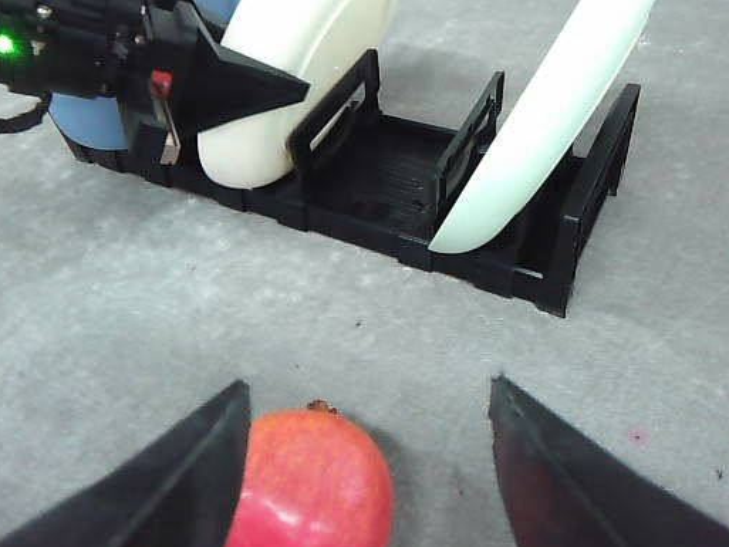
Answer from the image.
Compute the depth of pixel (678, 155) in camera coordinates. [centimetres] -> 42.8 centimetres
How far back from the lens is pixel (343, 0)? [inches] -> 12.9 inches
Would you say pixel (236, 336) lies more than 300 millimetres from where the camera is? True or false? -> true
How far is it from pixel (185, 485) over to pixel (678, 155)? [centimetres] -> 42.5 centimetres
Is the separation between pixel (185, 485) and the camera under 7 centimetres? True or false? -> false
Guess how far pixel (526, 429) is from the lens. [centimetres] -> 10.2 centimetres
